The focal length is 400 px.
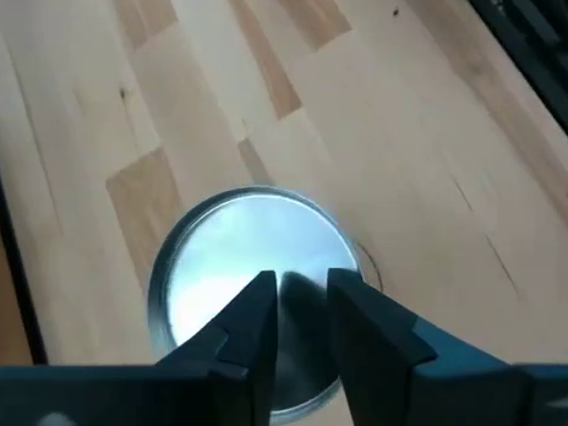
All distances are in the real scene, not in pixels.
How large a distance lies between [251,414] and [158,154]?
212 mm

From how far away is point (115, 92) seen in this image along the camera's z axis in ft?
0.86

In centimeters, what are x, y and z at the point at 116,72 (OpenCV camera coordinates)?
(-11.4, -9.5, 26.4)

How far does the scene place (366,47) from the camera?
0.724 ft

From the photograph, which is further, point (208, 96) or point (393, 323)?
point (208, 96)

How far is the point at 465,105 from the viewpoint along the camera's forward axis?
202 millimetres

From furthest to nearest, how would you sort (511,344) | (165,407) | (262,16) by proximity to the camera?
1. (262,16)
2. (511,344)
3. (165,407)

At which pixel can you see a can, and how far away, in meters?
[229,257], 0.116 meters

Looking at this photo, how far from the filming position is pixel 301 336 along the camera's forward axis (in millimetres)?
108

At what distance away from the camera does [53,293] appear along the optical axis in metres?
0.25

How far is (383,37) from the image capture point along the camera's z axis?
219 millimetres

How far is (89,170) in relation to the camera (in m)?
0.26

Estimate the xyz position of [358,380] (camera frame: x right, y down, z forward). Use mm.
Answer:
(15, 34, 82)

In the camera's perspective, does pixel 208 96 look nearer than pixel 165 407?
No

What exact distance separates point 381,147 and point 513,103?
0.06 meters

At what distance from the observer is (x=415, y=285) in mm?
194

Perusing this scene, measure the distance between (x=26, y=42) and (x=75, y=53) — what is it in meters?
0.05

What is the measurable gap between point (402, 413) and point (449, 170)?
0.16m
